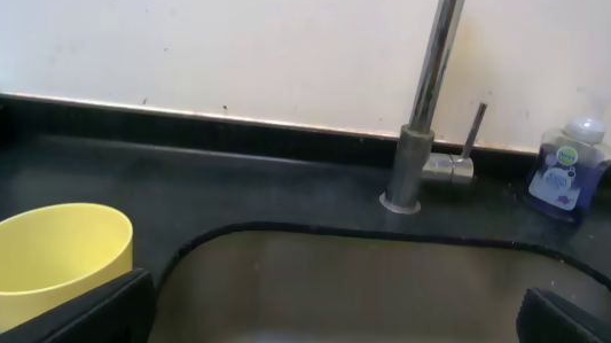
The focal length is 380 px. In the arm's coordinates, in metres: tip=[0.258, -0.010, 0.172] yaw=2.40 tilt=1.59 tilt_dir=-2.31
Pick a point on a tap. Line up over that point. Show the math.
Tap: pixel (398, 199)
Where the gripper would land: below the picture
Error right in the picture ≈ 0.077 m
Error up in the picture ≈ 0.283 m
Picture right, in the arm's axes = (cos(yaw), sin(yaw)) = (cos(2.40), sin(2.40)) = (-0.737, 0.675)
Picture up, in the arm's axes = (-sin(yaw), cos(yaw)) = (-0.675, -0.737)
Move = error right × picture right + error up × picture up = 0.077 × (-0.737, 0.675) + 0.283 × (-0.675, -0.737) = (-0.248, -0.157) m
New position = tip + move = (0.258, -0.010) + (-0.248, -0.157) = (0.010, -0.167) m
Distance to move = √((-0.248)² + (-0.157)²) = 0.294 m
Already lined up (within 0.02 m)? 0.294 ≥ 0.02, so no
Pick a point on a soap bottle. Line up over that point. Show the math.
Soap bottle: pixel (576, 157)
Where the gripper would land: below the picture
Error right in the picture ≈ 0.275 m
Error up in the picture ≈ 0.314 m
Picture right, in the arm's axes = (cos(yaw), sin(yaw)) = (cos(2.40), sin(2.40)) = (-0.737, 0.675)
Picture up, in the arm's axes = (-sin(yaw), cos(yaw)) = (-0.675, -0.737)
Move = error right × picture right + error up × picture up = 0.275 × (-0.737, 0.675) + 0.314 × (-0.675, -0.737) = (-0.415, -0.046) m
New position = tip + move = (0.258, -0.010) + (-0.415, -0.046) = (-0.157, -0.056) m
Distance to move = √((-0.415)² + (-0.046)²) = 0.418 m
Already lined up (within 0.02 m)? 0.418 ≥ 0.02, so no
